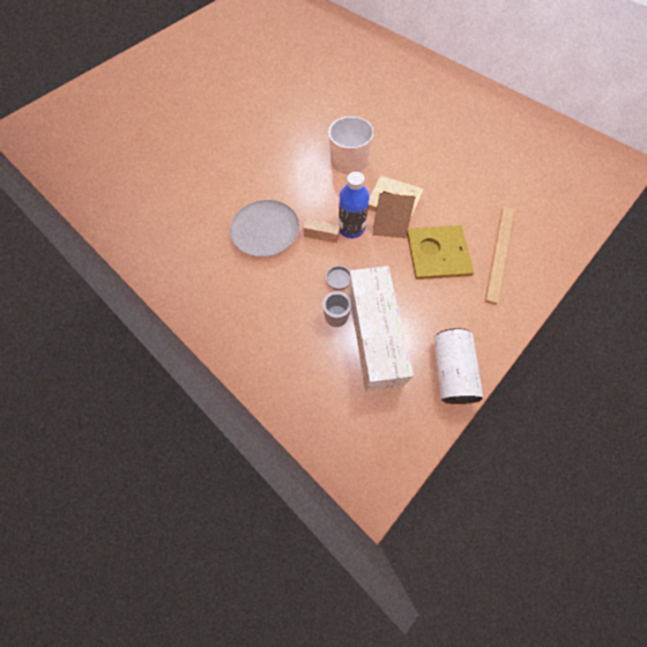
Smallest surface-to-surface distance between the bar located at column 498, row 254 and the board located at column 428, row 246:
3 cm
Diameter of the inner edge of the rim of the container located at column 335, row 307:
4 cm
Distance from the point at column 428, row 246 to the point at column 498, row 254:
14 cm
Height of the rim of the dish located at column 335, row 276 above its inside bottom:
1 cm
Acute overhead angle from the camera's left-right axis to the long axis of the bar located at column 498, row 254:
71°
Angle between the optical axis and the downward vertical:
22°
